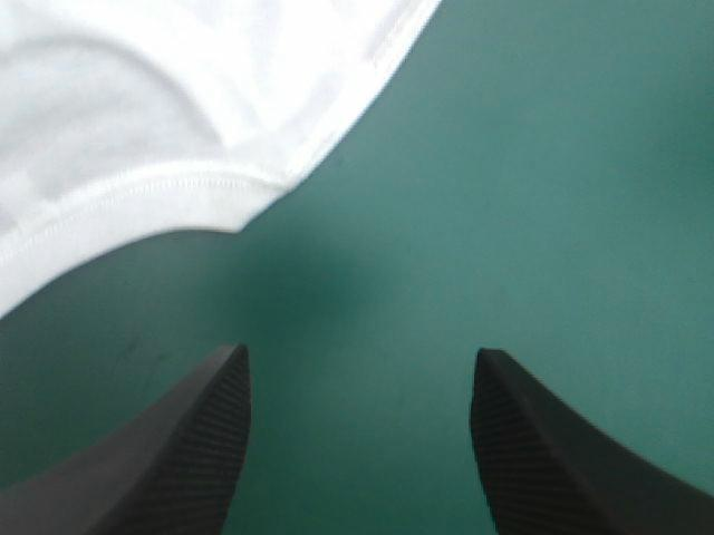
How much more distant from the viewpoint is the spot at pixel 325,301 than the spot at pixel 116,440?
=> 15.5 centimeters
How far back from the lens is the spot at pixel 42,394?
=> 22.0 centimeters
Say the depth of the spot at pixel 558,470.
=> 7.7 centimeters
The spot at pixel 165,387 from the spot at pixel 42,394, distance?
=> 4.6 centimeters
